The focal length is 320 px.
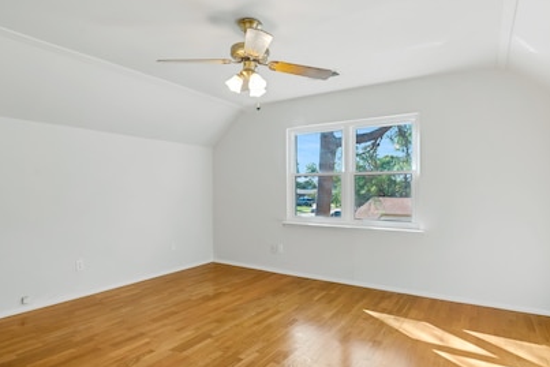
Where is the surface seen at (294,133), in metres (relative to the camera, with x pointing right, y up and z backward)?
(0.31, 0.70, -4.58)

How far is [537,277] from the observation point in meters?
2.82

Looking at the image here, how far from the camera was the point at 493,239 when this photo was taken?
9.99 feet

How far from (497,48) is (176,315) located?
379 cm

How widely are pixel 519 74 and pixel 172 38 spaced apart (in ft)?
10.4

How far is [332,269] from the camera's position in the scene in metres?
4.09

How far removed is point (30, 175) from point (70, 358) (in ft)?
6.55

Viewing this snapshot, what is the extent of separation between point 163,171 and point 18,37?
7.53ft

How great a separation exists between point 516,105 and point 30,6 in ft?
13.2

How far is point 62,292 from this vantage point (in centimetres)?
359

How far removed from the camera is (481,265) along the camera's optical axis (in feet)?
10.2

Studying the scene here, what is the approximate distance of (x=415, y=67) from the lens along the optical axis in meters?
3.17

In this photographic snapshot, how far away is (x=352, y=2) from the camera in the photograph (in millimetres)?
2058

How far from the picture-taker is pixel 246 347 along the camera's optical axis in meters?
2.42

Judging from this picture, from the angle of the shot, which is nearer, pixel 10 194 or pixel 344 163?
pixel 10 194

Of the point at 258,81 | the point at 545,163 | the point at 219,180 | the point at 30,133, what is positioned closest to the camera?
the point at 258,81

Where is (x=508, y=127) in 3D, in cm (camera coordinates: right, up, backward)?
(233, 55, -301)

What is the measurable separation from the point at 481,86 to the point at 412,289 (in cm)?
230

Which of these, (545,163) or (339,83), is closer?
(545,163)

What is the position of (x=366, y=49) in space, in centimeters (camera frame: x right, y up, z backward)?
(81, 115, -278)

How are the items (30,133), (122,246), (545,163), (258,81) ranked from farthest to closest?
1. (122,246)
2. (30,133)
3. (545,163)
4. (258,81)

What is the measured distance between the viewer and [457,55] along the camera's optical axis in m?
2.84
